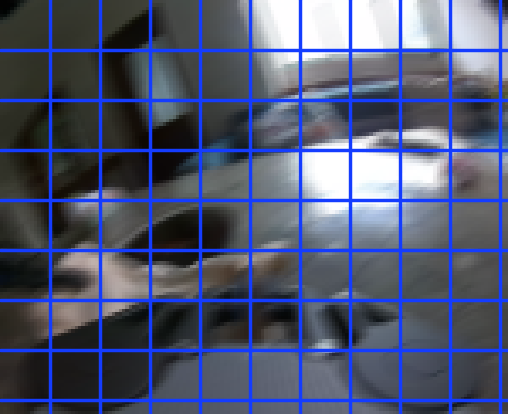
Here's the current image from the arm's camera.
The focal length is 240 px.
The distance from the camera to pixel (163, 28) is one hundred forty-nine centimetres.
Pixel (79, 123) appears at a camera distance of two hundred sixteen centimetres.
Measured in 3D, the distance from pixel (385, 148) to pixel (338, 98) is one hundred thirty-eight centimetres.
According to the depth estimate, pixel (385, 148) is forty-two centimetres from the camera.
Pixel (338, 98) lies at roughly one hundred fifty-two centimetres from the camera.
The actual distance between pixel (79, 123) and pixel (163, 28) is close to one hundred fifty-nine centimetres.
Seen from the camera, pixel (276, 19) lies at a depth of one hundred eighty-six centimetres.
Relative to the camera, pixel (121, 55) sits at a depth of one hundred eighty-seven centimetres.
